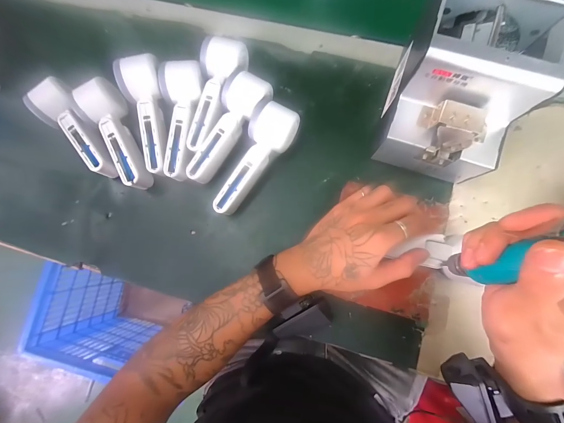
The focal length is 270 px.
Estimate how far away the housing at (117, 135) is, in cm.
38.2
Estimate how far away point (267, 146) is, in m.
0.34
